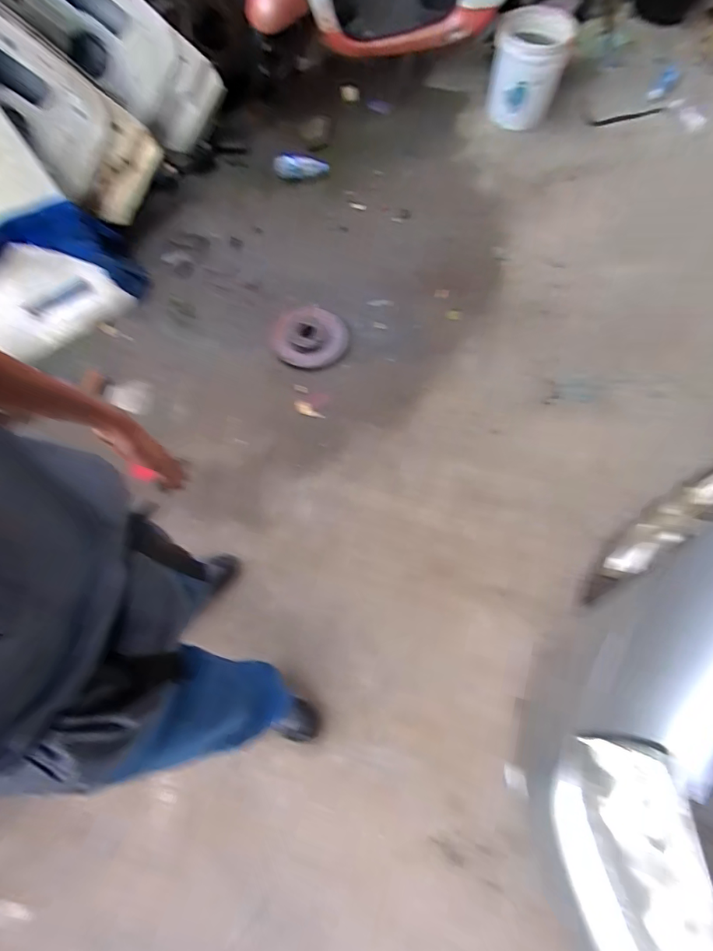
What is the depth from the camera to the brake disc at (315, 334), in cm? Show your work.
Opposite edges: (270, 338), (350, 338)
Physical size across the view: about 27.7 cm
Apparent size = 350 - 270 = 80 px
Focal length: about 490 px
Depth = focal length * physical size / apparent size = 490 * 27.7 / 80 = 169.7 cm
